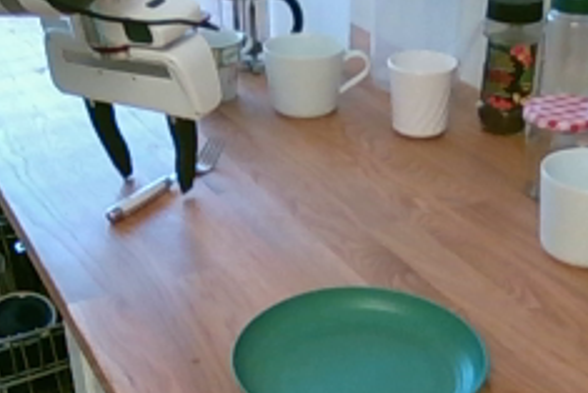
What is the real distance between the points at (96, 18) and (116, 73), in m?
0.074
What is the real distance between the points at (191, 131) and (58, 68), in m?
0.157
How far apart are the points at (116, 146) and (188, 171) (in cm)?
9.4
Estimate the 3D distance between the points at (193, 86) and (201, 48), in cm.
3.7
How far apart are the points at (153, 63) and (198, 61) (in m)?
0.047
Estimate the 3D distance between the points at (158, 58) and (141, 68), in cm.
4.1
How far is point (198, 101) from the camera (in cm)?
91.6
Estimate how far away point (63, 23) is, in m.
0.971
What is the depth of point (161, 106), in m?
0.947
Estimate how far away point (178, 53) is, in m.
0.892
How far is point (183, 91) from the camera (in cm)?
91.4
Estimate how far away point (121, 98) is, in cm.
97.3
